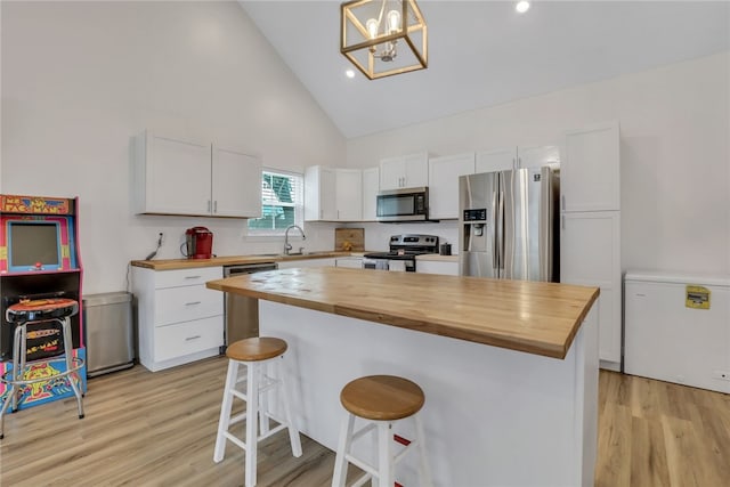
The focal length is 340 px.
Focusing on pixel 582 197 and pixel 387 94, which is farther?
pixel 387 94

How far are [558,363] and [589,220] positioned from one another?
2.43 m

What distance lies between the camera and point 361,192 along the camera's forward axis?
4.88 meters

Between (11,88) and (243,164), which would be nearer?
(11,88)

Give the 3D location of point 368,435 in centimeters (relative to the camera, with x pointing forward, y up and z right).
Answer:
(167, -94, 2)

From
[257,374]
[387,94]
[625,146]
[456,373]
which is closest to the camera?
[456,373]

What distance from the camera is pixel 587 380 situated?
124 cm

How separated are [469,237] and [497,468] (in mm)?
2445

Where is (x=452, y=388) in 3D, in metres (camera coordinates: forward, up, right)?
(1.38, -0.59, 0.35)

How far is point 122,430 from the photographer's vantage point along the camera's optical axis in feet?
6.70

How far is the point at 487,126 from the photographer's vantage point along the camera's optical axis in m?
4.08

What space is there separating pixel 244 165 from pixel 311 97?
5.96ft

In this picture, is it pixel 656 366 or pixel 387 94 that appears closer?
pixel 656 366

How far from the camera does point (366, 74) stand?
1.87 m

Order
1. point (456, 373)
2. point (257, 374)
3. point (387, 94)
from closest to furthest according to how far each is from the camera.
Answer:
1. point (456, 373)
2. point (257, 374)
3. point (387, 94)

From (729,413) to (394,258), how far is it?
2870 mm

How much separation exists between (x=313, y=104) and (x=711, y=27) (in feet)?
13.7

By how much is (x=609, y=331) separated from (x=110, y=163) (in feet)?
15.4

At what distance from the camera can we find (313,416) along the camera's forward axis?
1.92 meters

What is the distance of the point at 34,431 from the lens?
203cm

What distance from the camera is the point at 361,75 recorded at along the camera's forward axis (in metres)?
4.41

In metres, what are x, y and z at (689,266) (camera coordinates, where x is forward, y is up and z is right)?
(3.00, -0.20, 2.86)

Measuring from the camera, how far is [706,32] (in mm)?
2801
